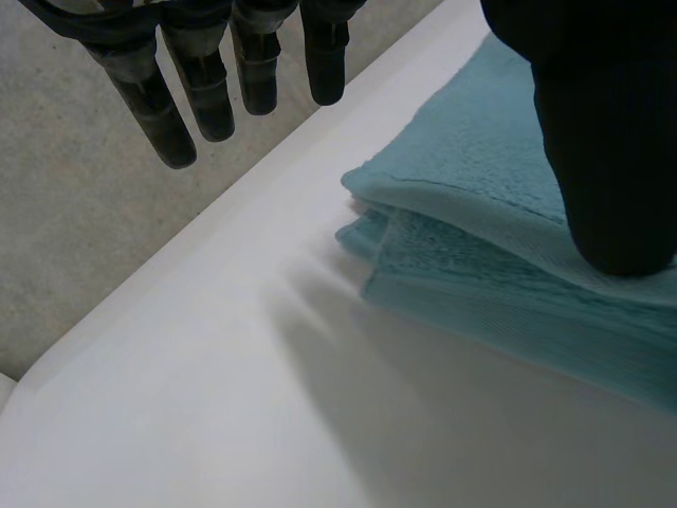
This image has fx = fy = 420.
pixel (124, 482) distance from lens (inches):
9
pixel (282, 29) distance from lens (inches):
23
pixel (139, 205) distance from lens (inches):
23
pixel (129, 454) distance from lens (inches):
10
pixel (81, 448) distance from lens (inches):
11
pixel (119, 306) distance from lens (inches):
20
